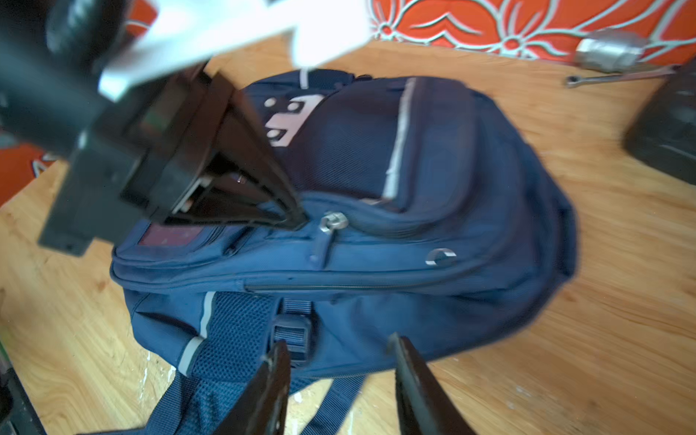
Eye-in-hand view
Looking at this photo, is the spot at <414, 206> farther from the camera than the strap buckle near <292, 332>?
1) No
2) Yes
1)
